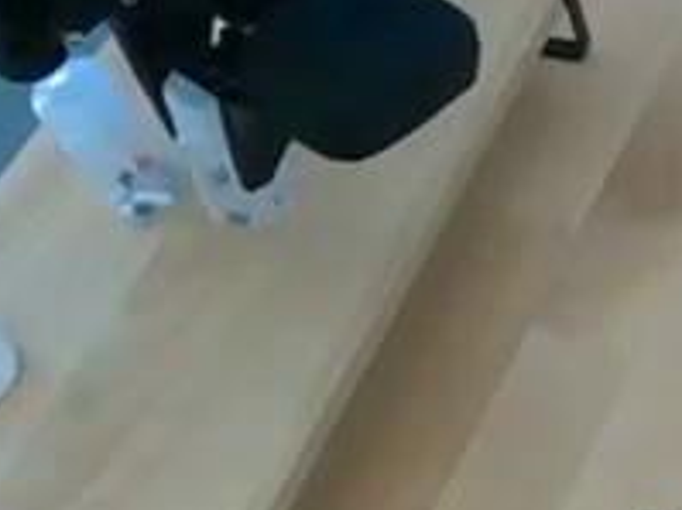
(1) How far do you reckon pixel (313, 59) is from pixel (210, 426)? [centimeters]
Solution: Best guess: 15.3 cm.
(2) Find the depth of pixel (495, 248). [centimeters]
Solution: About 48.5 cm.
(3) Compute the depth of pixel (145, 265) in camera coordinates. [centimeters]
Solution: 47.9 cm, roughly.
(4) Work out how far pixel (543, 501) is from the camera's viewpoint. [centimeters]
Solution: Approximately 40.9 cm.
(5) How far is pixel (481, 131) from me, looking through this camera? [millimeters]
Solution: Its depth is about 467 mm.
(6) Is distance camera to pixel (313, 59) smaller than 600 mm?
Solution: yes
